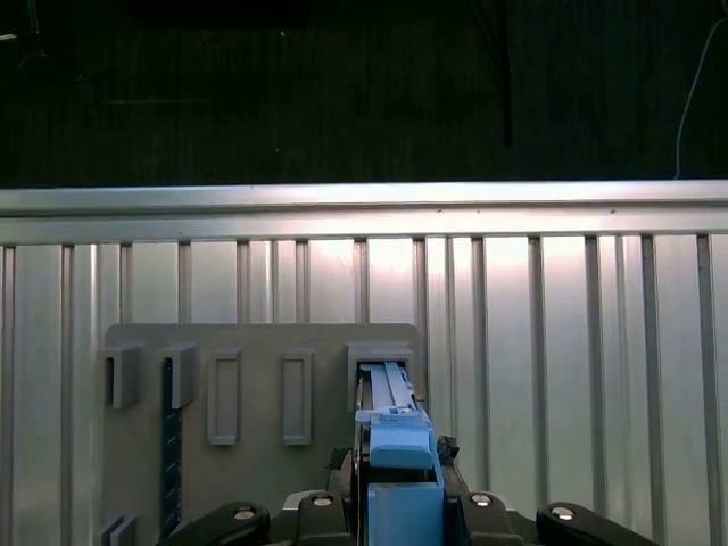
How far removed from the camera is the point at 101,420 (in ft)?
0.97

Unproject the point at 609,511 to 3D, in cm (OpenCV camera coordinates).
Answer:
(16.8, 15.8, 30.3)

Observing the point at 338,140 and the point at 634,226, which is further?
the point at 338,140

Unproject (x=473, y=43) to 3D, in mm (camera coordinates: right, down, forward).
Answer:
(284, -602, 1143)

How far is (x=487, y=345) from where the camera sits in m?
0.31

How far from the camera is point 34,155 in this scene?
3.620 feet

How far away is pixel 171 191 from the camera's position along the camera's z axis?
0.30m

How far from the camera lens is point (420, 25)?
44.86 inches

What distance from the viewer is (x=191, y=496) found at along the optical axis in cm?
28.9

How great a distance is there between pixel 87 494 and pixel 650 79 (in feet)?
4.74

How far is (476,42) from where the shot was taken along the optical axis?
1143 millimetres

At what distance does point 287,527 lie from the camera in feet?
0.35

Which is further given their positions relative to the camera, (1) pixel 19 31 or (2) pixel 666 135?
(2) pixel 666 135

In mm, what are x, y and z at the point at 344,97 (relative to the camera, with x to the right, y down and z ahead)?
(-46, -456, 1126)

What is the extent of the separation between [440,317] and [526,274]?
0.07 m

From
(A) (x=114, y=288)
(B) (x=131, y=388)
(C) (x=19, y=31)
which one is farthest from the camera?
(C) (x=19, y=31)

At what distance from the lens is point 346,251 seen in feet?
1.00

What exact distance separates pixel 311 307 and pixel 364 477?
0.17 metres

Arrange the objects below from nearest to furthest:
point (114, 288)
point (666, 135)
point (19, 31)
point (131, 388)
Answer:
point (131, 388)
point (114, 288)
point (19, 31)
point (666, 135)

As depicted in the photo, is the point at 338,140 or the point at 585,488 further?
the point at 338,140

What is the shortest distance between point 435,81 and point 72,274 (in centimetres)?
104.1

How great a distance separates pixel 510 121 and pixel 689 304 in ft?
3.08

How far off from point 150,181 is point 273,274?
95.5 centimetres
